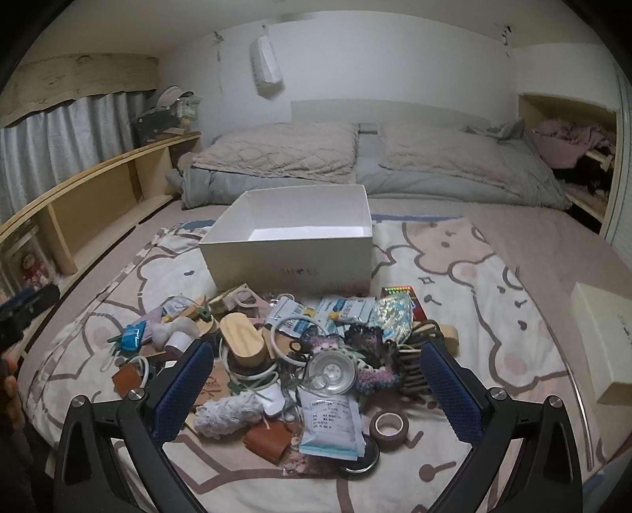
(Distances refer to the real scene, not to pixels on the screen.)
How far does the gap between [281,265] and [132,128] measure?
135.2 centimetres

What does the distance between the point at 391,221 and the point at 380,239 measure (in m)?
0.088

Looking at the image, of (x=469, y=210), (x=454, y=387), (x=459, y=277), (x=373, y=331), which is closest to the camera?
(x=454, y=387)

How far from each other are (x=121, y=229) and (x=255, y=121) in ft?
2.915

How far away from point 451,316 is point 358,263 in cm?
18.3

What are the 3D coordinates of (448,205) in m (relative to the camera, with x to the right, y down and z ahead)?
(0.494, -0.252, 0.808)

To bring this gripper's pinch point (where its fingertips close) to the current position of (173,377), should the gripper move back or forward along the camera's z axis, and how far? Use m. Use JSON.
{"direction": "back", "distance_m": 0.056}

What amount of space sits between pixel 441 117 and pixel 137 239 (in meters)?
1.540

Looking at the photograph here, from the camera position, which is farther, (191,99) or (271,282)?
(191,99)

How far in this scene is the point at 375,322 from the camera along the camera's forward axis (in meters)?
0.343

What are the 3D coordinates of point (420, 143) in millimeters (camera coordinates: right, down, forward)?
(429, -540, 863)

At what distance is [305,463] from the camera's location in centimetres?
19.1

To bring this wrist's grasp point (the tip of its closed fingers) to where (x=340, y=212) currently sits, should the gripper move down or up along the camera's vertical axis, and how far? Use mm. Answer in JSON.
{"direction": "up", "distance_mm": 189}

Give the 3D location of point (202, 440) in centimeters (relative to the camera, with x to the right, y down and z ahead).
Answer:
(-13.6, 20.0, 21.3)

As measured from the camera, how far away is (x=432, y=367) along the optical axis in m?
0.094

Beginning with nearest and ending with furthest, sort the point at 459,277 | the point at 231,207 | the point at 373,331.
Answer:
1. the point at 373,331
2. the point at 459,277
3. the point at 231,207

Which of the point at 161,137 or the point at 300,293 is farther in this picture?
the point at 161,137

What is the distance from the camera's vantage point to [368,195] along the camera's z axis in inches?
35.68

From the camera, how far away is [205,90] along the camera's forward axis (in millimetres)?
1002

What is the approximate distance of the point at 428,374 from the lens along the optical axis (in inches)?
3.79

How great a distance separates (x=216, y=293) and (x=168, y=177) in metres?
0.838

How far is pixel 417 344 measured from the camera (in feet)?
0.873

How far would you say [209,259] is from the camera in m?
0.419

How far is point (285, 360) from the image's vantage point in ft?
0.898

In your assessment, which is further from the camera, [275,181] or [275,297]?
[275,181]

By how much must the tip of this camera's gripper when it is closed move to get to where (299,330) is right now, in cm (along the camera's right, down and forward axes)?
(-2.6, 4.3, 19.2)

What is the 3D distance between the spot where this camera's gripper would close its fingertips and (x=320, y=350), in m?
0.156
